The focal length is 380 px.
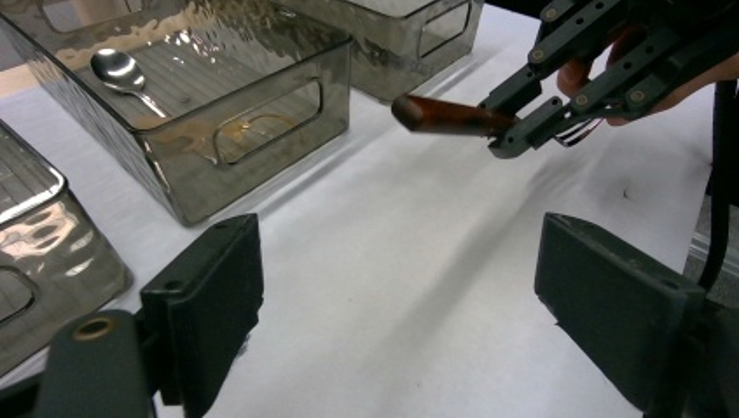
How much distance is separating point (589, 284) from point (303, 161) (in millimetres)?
233

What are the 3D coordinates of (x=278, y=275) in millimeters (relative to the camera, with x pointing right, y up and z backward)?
(-53, -38, -220)

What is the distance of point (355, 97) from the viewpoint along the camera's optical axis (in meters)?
0.345

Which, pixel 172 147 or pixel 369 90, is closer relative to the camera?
pixel 172 147

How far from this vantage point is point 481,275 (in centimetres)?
22.4

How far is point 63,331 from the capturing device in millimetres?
60

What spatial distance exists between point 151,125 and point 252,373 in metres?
0.225

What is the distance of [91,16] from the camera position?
13.82 inches

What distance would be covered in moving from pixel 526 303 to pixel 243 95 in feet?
0.646

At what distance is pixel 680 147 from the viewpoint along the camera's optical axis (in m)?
0.314

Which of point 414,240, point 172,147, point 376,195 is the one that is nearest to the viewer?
point 172,147

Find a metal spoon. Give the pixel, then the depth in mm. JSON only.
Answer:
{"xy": [121, 72], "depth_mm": 325}

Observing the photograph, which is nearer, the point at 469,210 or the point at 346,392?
the point at 346,392

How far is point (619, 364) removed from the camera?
2.91 inches

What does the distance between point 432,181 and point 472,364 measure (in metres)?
0.131

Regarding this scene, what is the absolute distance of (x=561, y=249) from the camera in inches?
3.44

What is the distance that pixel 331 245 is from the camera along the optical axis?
0.772 feet

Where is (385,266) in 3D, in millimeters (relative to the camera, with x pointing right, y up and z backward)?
(9, -34, -226)
